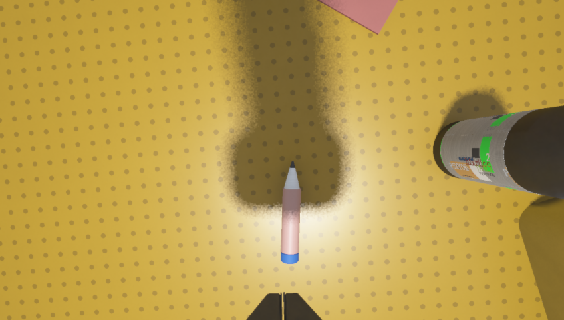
camera to the marker at 290,218 distance pls
Report lengths in mm. Leave out the unit. -> 283
Compute the depth of the bottle at 507,151 in camera coordinates. Report lengths in mm. Leave out the unit. -> 189
Need depth of the surface at 556,183 from the camera. Report lengths in mm. Leave out the unit. -> 166
What is the distance between the bottle at 507,151 and the marker at 290,218, measured point to point? Report lengths in mm. Leave out the unit. -> 167
Give me the depth of the surface at 451,216. Report lengths in mm. Leave out the unit. -> 293
What's the camera's distance to the surface at 213,257? Report lengths in mm. Leave out the unit. -> 304
